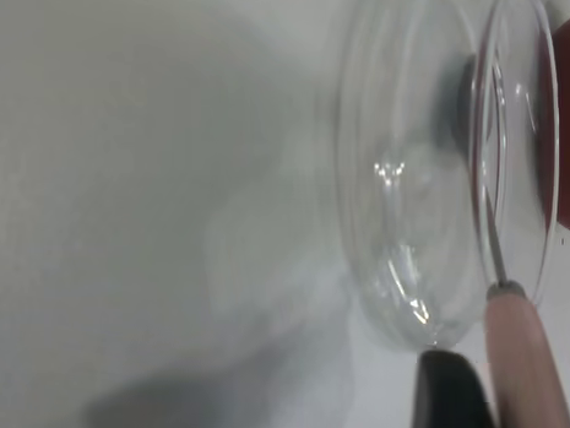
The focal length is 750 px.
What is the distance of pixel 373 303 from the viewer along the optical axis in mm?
172

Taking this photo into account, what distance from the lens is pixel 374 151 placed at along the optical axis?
16.9 cm

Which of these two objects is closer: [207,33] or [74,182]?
[74,182]

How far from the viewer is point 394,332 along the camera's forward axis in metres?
0.184

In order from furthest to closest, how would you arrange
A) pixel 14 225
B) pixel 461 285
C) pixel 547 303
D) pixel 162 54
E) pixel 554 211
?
pixel 547 303 → pixel 554 211 → pixel 461 285 → pixel 162 54 → pixel 14 225

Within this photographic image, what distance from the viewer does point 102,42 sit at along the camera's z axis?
9.6 cm

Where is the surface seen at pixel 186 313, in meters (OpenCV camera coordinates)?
(-0.015, 0.015, 0.113)

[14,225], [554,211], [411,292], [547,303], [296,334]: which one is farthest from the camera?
[547,303]

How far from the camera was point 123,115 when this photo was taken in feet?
0.327

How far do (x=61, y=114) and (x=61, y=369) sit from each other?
3.1cm

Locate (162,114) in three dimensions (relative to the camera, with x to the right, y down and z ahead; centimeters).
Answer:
(-1.7, -1.4, 10.7)

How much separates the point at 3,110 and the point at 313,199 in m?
0.072

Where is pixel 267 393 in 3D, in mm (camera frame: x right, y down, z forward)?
(-3, 32, 134)

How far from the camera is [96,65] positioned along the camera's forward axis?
0.096m

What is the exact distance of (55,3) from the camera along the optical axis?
0.090 metres

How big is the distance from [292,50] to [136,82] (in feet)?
0.141

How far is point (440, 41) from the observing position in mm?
201

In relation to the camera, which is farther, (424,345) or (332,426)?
(424,345)

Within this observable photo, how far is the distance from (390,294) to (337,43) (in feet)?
0.205

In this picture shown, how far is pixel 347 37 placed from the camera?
15.6cm

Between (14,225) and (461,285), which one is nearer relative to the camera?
(14,225)

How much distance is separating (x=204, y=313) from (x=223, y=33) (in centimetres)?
4.4

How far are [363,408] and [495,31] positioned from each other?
0.134 metres
